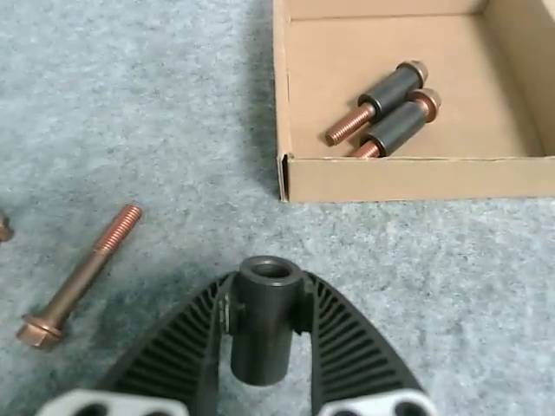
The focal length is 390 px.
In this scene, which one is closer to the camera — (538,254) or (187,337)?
(187,337)

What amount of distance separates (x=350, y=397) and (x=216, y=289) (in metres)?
0.054

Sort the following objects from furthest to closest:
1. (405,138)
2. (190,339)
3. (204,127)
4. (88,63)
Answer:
(88,63), (204,127), (405,138), (190,339)

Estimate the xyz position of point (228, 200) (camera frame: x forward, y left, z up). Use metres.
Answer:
(0.199, 0.030, 0.004)

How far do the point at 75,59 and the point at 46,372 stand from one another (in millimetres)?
194

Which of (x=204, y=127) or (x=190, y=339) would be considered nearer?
(x=190, y=339)

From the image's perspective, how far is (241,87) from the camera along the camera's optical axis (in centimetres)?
24.1

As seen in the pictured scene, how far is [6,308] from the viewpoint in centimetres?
17.2

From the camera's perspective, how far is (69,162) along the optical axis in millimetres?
212

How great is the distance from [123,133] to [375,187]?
0.471 ft

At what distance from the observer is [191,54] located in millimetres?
256

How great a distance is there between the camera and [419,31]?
0.264m

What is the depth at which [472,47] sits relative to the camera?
0.255 meters

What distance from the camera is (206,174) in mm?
207

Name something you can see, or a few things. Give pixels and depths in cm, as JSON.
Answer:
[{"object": "dark sleeve", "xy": [264, 321], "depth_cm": 11.7}, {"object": "cardboard box", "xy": [417, 177], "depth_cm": 17.9}]

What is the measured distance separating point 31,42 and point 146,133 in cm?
12.4

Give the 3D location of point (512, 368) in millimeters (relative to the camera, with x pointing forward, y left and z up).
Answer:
(158, -91, -65)

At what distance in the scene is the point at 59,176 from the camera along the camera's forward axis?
207 millimetres
